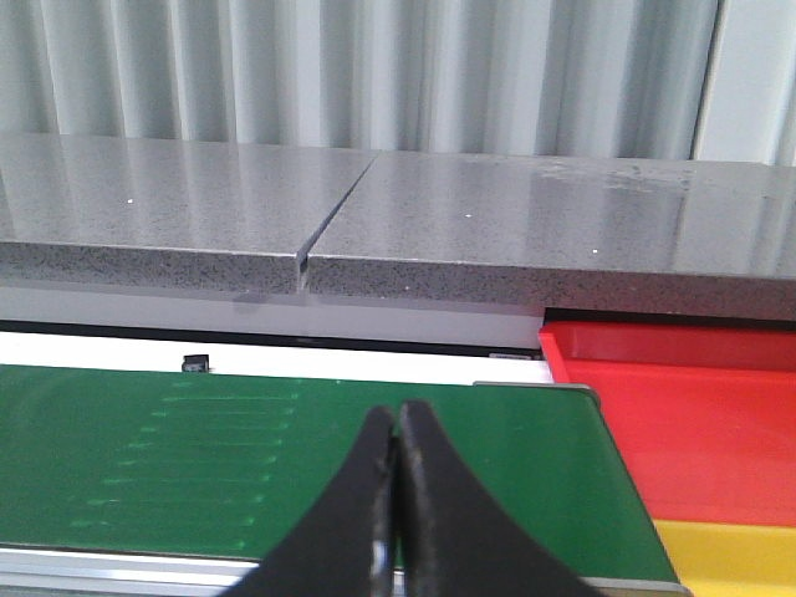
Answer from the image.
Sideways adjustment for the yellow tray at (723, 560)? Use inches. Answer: About 6.8 inches to the right.
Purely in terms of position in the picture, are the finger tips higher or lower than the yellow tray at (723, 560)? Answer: In the picture, the finger tips appear higher than the yellow tray at (723, 560).
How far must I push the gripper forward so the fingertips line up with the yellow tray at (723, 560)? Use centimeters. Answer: About 16.3 centimeters, forward only.
